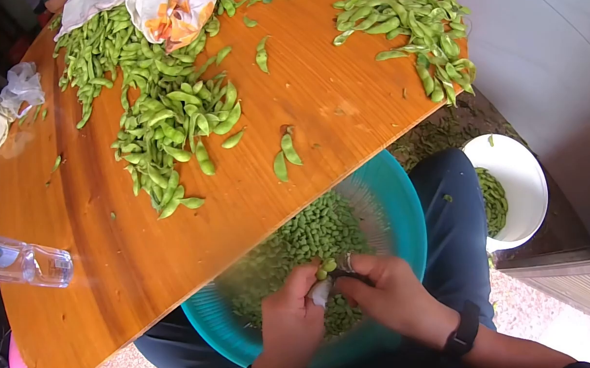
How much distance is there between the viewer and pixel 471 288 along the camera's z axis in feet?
1.32

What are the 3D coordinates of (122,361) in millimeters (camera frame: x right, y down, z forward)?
(-851, 799, 1041)

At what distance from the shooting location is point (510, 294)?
901 mm

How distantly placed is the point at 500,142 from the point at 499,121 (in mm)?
592

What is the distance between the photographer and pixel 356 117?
326 mm

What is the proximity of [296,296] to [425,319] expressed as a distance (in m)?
0.13

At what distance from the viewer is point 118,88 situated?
0.43 meters

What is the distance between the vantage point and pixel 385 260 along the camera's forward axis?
11.44 inches

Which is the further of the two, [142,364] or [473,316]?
[142,364]

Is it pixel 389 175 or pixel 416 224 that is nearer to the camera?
pixel 416 224

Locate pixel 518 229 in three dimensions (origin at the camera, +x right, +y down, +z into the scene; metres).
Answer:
(0.674, 0.137, 0.716)

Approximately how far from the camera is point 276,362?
10.71 inches

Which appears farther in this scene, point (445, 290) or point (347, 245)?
point (347, 245)

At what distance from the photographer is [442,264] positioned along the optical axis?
0.42 m

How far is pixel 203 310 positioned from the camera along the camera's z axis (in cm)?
46.2

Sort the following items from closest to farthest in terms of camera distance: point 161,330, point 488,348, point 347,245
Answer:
point 488,348 < point 161,330 < point 347,245

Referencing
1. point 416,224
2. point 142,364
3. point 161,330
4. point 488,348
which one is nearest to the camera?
point 488,348

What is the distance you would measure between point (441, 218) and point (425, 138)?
79.6 centimetres

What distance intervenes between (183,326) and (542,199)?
0.94 m

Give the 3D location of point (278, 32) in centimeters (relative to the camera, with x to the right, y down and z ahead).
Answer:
(-2.9, -21.5, 38.5)

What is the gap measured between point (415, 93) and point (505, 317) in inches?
43.03

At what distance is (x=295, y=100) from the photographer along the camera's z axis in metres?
0.35

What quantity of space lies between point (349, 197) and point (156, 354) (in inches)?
19.22
